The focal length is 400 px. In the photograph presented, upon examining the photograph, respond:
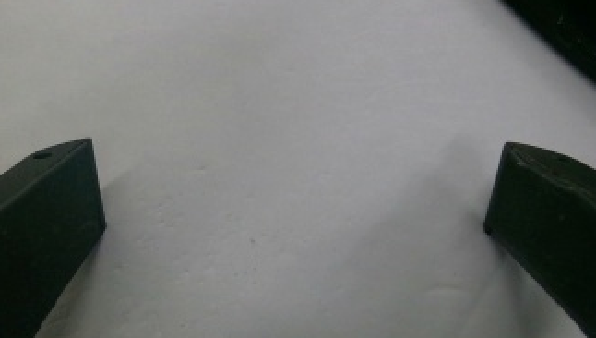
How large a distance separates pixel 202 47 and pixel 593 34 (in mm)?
114

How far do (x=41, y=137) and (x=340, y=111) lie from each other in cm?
8.0

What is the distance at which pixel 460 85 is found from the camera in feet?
0.39

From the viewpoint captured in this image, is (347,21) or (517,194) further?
(347,21)

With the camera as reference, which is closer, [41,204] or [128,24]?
[41,204]

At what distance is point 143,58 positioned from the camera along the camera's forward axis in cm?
11.3

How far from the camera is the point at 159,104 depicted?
0.11 metres

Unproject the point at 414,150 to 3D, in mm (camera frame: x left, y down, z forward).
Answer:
(-30, -5, 108)

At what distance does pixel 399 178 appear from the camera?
104 millimetres

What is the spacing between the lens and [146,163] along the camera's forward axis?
0.10 metres

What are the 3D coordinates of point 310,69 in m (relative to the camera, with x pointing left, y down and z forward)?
(-0.003, -0.029, 0.116)

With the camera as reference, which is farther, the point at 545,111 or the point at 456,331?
the point at 545,111

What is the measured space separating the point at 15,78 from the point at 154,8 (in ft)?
0.15

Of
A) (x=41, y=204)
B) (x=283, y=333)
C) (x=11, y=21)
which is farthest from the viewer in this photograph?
(x=11, y=21)

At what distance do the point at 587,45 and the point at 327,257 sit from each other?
0.10 meters

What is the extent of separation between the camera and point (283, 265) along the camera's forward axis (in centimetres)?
9.3

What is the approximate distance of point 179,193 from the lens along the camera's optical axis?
98 mm

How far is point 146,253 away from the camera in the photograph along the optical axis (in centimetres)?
9.1

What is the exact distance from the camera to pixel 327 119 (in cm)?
11.0

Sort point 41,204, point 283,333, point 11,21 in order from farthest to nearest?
1. point 11,21
2. point 283,333
3. point 41,204

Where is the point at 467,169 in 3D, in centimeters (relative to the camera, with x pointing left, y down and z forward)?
(-4.4, 0.0, 10.7)

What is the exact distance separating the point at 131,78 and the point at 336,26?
63mm
